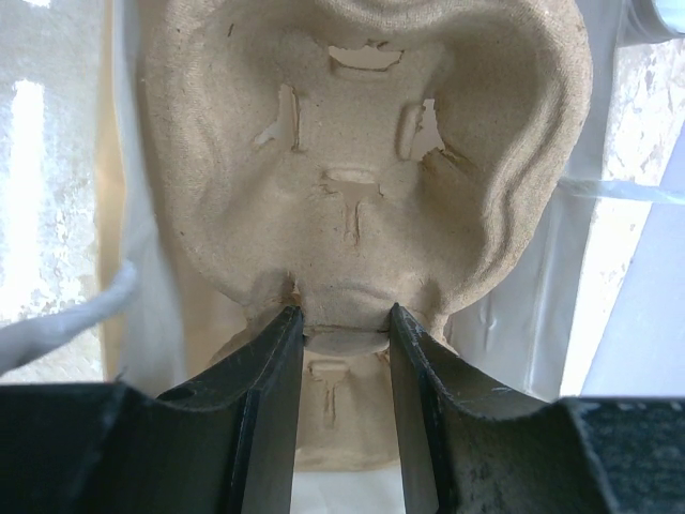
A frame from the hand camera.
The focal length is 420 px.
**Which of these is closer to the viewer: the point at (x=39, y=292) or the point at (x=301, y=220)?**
the point at (x=301, y=220)

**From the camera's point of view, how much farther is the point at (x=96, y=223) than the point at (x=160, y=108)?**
approx. 21 centimeters

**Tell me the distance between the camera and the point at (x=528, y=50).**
approx. 10 centimeters

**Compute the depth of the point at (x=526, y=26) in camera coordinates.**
approx. 9 centimeters

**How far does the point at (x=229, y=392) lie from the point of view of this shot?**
approx. 8 centimeters

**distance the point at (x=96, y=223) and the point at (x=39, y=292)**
approx. 7 centimeters

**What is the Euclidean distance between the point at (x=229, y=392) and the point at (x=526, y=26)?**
approx. 10 centimeters

